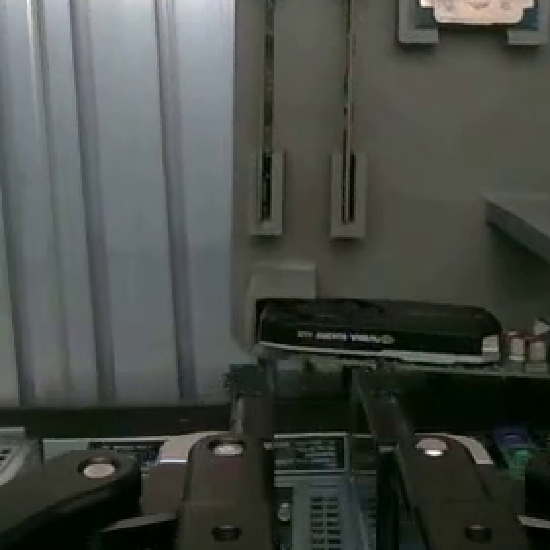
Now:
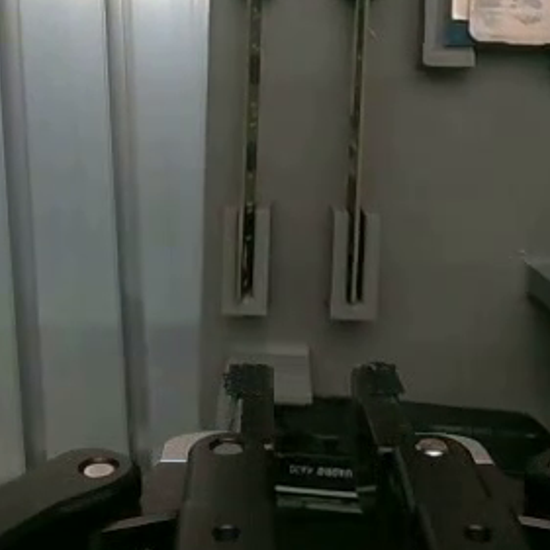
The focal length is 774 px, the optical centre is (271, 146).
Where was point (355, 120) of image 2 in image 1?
[347, 85]
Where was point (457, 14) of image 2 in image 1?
[424, 2]
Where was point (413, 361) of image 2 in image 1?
[397, 273]
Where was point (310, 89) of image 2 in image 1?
[312, 62]
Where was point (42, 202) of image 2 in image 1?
[107, 154]
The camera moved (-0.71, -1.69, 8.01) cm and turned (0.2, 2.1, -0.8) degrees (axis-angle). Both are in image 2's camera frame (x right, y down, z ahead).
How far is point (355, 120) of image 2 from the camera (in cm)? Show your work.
In image 1: (347, 85)
Lens distortion: small
Without the rotation = (347, 85) rotated by (-0.2, -2.1, 0.8) degrees = (319, 89)
Parallax in x = 319 − 355 = -36 px
Pixels from centre = 319 − 271 = 48 px
Depth = (focal length × move right − pixels from centre × move ahead) / parallax = (774 × (-0.71) − 48 × 8.01) / (-36) = (-549.54 − 384.48) / (-36) = -934.02 / (-36) = 25.9 cm
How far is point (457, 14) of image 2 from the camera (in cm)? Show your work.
In image 1: (424, 2)
Lens distortion: small
Without the rotation = (424, 2) rotated by (-0.2, -2.1, 0.8) degrees = (397, 8)
Parallax in x = 397 − 457 = -60 px
Pixels from centre = 397 − 271 = 126 px
Depth = (focal length × move right − pixels from centre × move ahead) / parallax = (774 × (-0.71) − 126 × 8.01) / (-60) = (-549.54 − 1009.26) / (-60) = -1558.8 / (-60) = 26.0 cm
